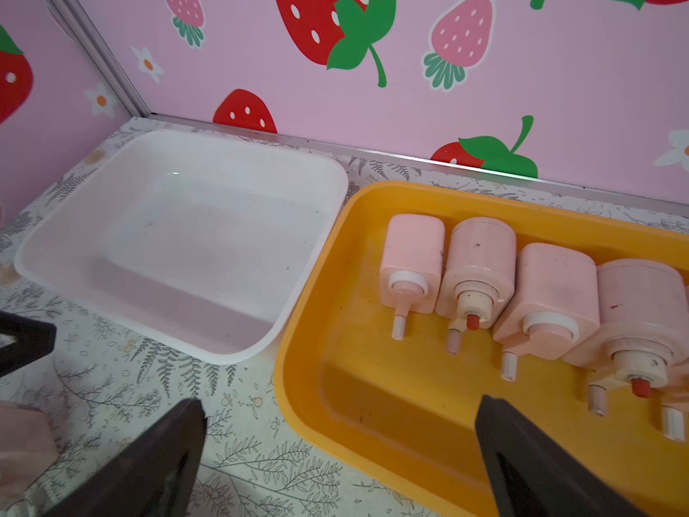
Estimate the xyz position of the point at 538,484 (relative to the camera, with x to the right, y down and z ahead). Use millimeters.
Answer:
(48, 52, 73)

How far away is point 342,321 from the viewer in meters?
0.315

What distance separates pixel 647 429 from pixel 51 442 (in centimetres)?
53.4

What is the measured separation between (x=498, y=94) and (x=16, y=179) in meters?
0.780

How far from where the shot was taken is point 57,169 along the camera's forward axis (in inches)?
21.35

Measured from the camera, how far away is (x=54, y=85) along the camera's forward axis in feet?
1.670

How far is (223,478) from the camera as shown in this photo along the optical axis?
0.836 feet

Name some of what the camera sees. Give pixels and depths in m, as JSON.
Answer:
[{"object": "orange box", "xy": [302, 340], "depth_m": 0.257}, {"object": "white box", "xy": [20, 264], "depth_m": 0.317}]

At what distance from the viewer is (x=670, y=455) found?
231mm

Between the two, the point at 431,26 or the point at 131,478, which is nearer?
the point at 131,478

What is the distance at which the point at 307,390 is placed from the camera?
10.38 inches

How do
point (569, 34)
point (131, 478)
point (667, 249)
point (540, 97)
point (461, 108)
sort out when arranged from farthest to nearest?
point (461, 108), point (540, 97), point (569, 34), point (667, 249), point (131, 478)

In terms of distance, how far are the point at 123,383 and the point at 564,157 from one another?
1.936 ft

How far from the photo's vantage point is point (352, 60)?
39.7 centimetres

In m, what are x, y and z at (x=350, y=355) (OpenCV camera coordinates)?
(0.006, 0.091, 0.297)

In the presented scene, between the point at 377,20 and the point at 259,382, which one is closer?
the point at 259,382

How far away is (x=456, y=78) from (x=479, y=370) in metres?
0.324

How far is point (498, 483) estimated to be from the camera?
0.294ft
